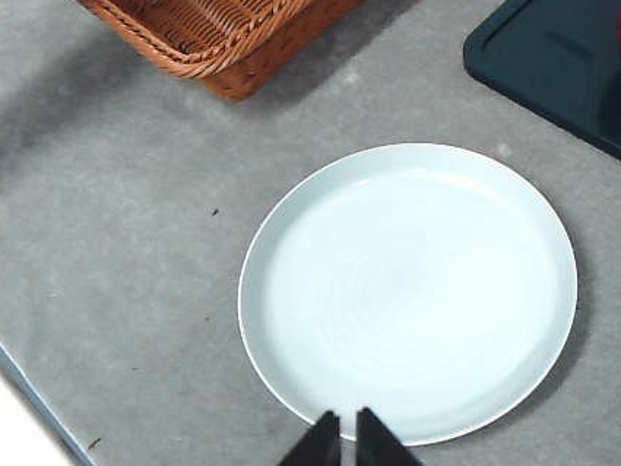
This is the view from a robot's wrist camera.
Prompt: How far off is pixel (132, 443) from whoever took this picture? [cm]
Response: Maybe 36.4 centimetres.

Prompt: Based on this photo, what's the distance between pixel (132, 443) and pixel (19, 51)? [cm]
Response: Around 36.7 centimetres.

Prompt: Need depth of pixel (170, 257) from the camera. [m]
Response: Pixel (170, 257) sits about 0.425 metres away.

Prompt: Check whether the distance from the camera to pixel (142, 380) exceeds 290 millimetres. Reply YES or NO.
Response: YES

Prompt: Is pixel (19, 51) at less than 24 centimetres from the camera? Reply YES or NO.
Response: NO

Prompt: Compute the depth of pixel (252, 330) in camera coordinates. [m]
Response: I'd estimate 0.366 metres.

